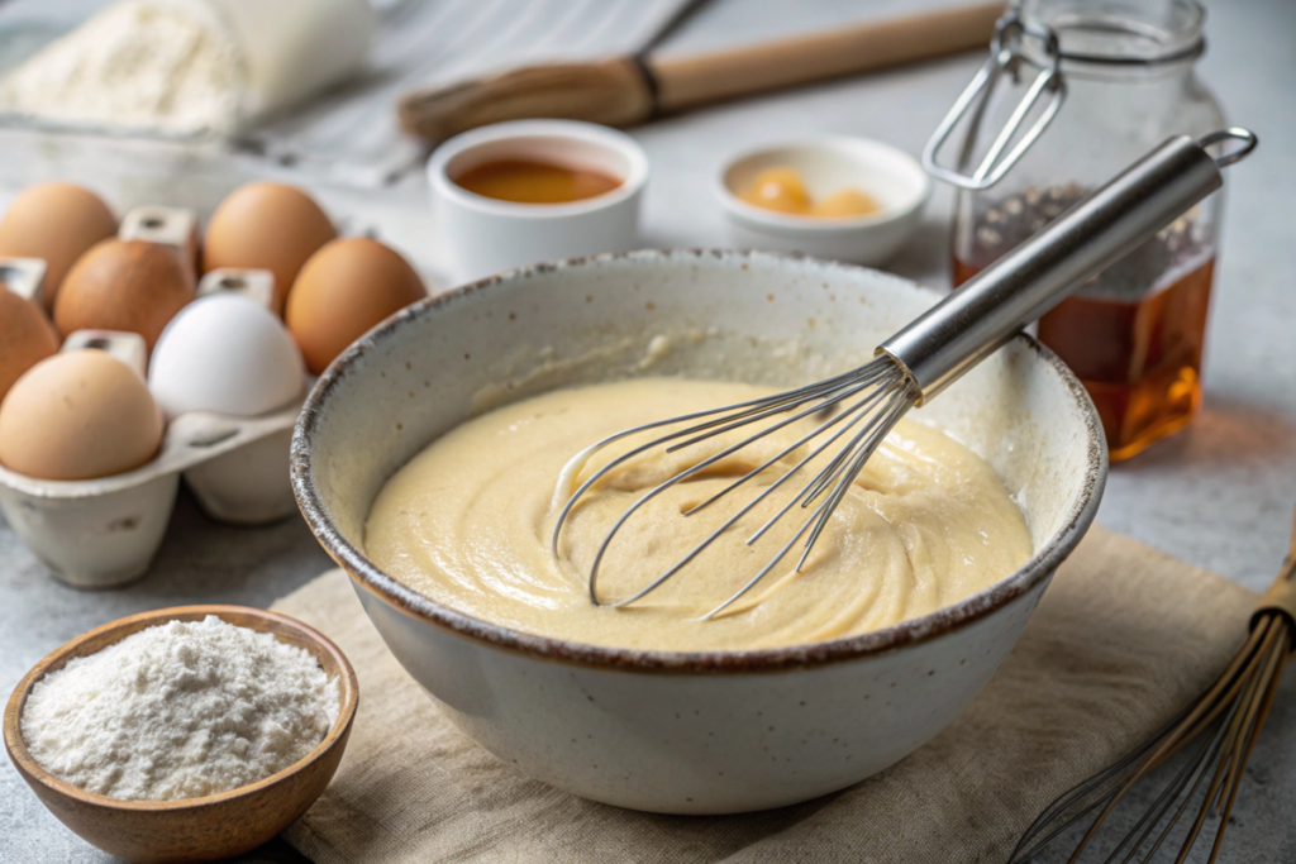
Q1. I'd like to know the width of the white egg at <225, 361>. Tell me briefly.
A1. Around 47 mm across.

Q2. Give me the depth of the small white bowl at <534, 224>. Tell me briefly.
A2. 710 mm or so.

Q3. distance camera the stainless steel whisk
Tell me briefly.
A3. The camera is 485 mm from the stainless steel whisk.

